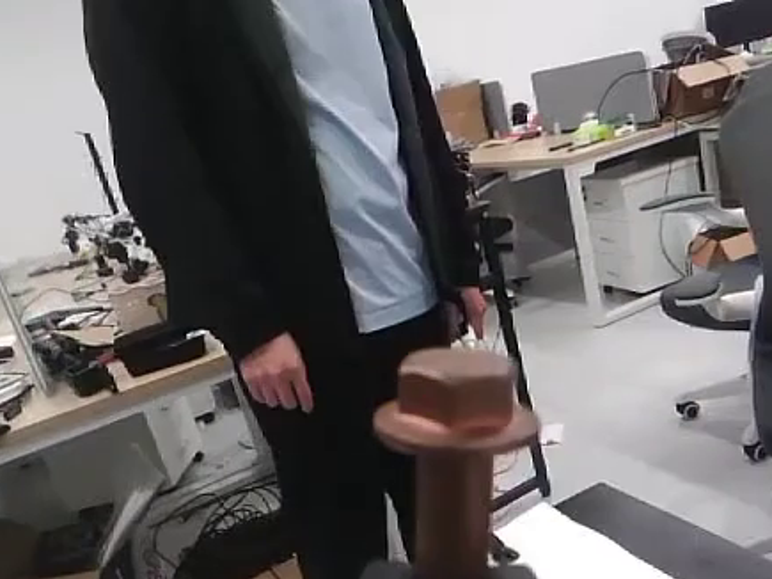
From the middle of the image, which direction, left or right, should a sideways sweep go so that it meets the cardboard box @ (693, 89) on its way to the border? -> right
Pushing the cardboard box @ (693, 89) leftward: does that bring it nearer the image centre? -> yes
